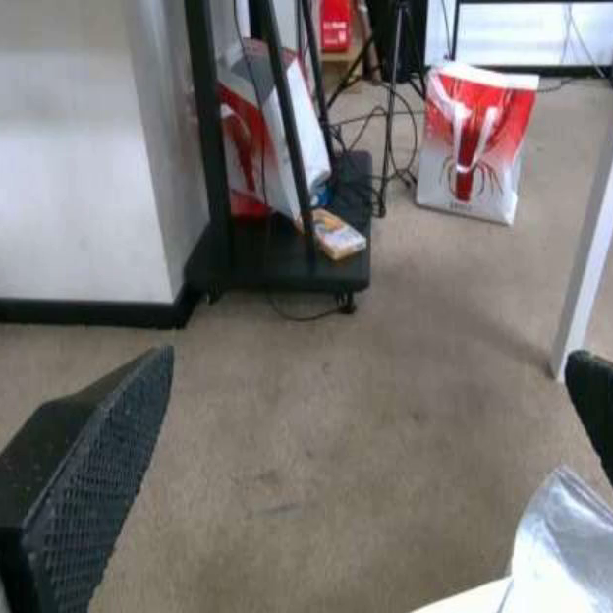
Edge to edge, how wide is the bag at (477,108)? approximately 26.1 cm
How much distance separates the camera from the bag at (477,108)? approximately 128.2 cm
How far off is the foil at (591,599) from whoever took this picture? approximately 34.9 cm
